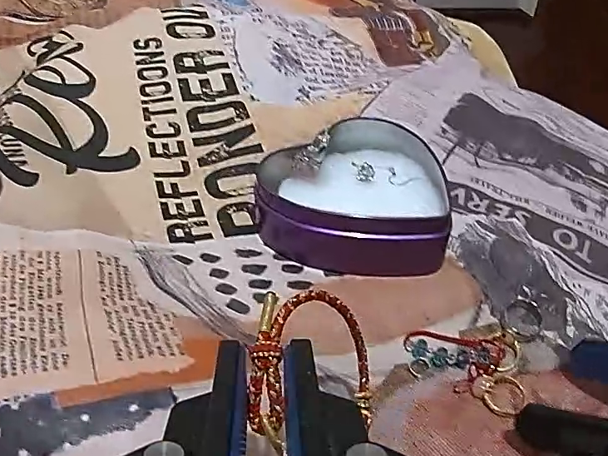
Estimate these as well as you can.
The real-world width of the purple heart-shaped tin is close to 10 centimeters.
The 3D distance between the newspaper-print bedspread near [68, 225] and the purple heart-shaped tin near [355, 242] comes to 14 centimeters.
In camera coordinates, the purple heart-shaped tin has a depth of 23 centimeters.
